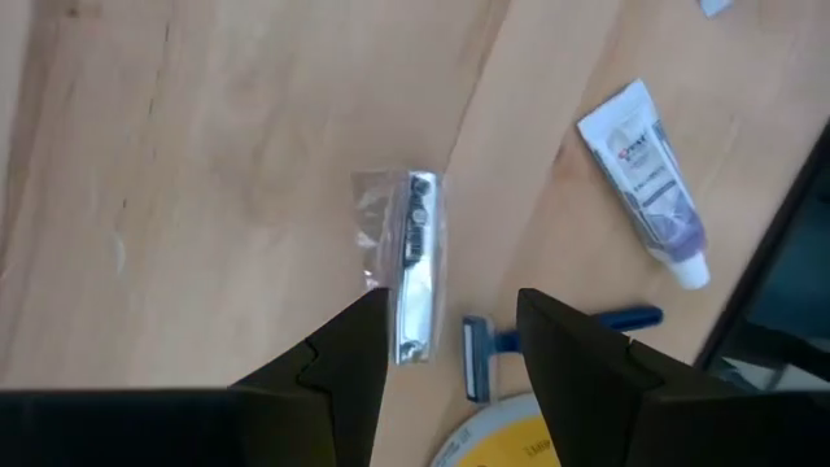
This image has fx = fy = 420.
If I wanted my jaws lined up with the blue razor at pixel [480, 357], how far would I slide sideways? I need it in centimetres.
right by 1.7 cm

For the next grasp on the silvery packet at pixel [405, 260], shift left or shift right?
left

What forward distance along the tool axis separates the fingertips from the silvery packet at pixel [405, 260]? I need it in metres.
0.053 m

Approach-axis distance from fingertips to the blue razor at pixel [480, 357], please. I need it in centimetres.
6.1 cm

